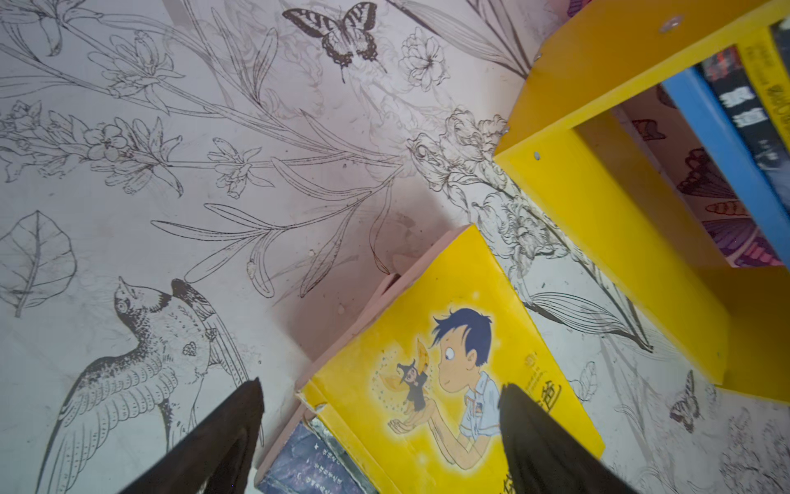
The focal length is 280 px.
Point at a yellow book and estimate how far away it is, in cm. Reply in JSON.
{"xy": [401, 388], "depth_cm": 16.6}
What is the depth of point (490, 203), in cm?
28.5
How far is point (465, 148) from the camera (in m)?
0.282
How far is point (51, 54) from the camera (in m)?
0.160
